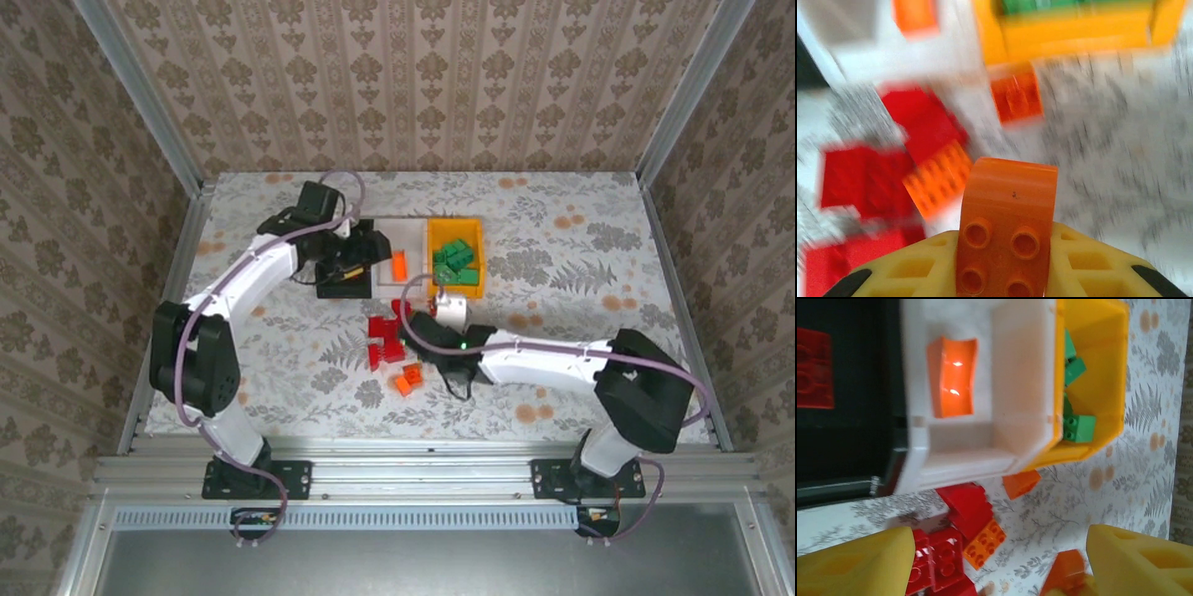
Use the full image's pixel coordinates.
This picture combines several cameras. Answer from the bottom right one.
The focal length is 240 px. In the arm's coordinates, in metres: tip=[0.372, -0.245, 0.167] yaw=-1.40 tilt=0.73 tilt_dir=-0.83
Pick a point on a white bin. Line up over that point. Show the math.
White bin: at (1020, 373)
Spot straight below the gripper: (915, 486)
Offset right in the picture ≈ 0.097 m
Offset up in the picture ≈ 0.091 m
Picture right, in the arm's axes = (cos(yaw), sin(yaw)) = (cos(-1.40), sin(-1.40)) = (0.170, -0.985)
Picture up, in the arm's axes = (-sin(yaw), cos(yaw)) = (0.985, 0.170)
Move = offset right × picture right + offset up × picture up = 0.097 × (0.170, -0.985) + 0.091 × (0.985, 0.170) = (0.106, -0.080) m
Target = tip + move = (0.372, -0.245) + (0.106, -0.080) = (0.478, -0.325) m
Distance to move = √(0.106² + (-0.080)²) = 0.133 m
Lined up already (within 0.02 m)? 0.133 ≥ 0.02, so no
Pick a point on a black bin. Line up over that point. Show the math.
Black bin: at (852, 453)
Spot straight below the gripper: (915, 486)
Offset right in the picture ≈ -0.035 m
Offset up in the picture ≈ 0.024 m
Picture right, in the arm's axes = (cos(yaw), sin(yaw)) = (cos(-1.40), sin(-1.40)) = (0.170, -0.985)
Picture up, in the arm's axes = (-sin(yaw), cos(yaw)) = (0.985, 0.170)
Move = offset right × picture right + offset up × picture up = -0.035 × (0.170, -0.985) + 0.024 × (0.985, 0.170) = (0.018, 0.039) m
Target = tip + move = (0.372, -0.245) + (0.018, 0.039) = (0.390, -0.206) m
Distance to move = √(0.018² + 0.039²) = 0.043 m
Lined up already (within 0.02 m)? 0.043 ≥ 0.02, so no
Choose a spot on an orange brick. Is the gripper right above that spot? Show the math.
Orange brick: at (952, 377)
Spot straight below the gripper: (915, 486)
Offset right in the picture ≈ 0.039 m
Offset up in the picture ≈ 0.086 m
Picture right, in the arm's axes = (cos(yaw), sin(yaw)) = (cos(-1.40), sin(-1.40)) = (0.170, -0.985)
Picture up, in the arm's axes = (-sin(yaw), cos(yaw)) = (0.985, 0.170)
Move = offset right × picture right + offset up × picture up = 0.039 × (0.170, -0.985) + 0.086 × (0.985, 0.170) = (0.091, -0.024) m
Target = tip + move = (0.372, -0.245) + (0.091, -0.024) = (0.463, -0.269) m
Distance to move = √(0.091² + (-0.024)²) = 0.094 m
Lined up (within 0.02 m)? 0.094 ≥ 0.02, so no
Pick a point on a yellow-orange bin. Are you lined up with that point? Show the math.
Yellow-orange bin: at (1100, 367)
Spot straight below the gripper: (915, 486)
Offset right in the picture ≈ 0.215 m
Offset up in the picture ≈ 0.111 m
Picture right, in the arm's axes = (cos(yaw), sin(yaw)) = (cos(-1.40), sin(-1.40)) = (0.170, -0.985)
Picture up, in the arm's axes = (-sin(yaw), cos(yaw)) = (0.985, 0.170)
Move = offset right × picture right + offset up × picture up = 0.215 × (0.170, -0.985) + 0.111 × (0.985, 0.170) = (0.146, -0.193) m
Target = tip + move = (0.372, -0.245) + (0.146, -0.193) = (0.518, -0.438) m
Distance to move = √(0.146² + (-0.193)²) = 0.242 m
Lined up (within 0.02 m)? 0.242 ≥ 0.02, so no
